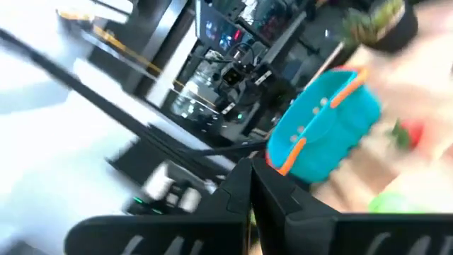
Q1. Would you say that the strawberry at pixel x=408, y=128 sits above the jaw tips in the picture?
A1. yes

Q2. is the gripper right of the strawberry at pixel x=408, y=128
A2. no

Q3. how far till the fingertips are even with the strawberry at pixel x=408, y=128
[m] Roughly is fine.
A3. approx. 0.18 m

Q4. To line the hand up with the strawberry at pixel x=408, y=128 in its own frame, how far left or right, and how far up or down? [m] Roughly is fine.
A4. right by 0.22 m, down by 0.05 m

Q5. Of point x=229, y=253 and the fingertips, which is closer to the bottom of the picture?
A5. point x=229, y=253

